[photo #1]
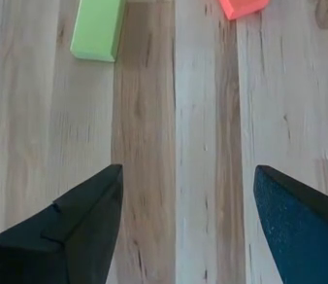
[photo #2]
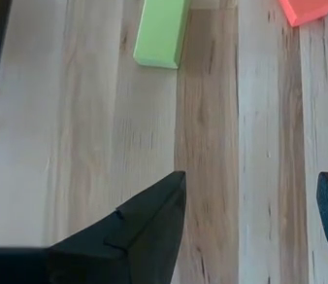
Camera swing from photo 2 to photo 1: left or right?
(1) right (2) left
(1)
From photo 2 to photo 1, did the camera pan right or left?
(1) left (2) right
(2)
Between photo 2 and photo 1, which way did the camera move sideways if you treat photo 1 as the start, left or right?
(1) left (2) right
(1)
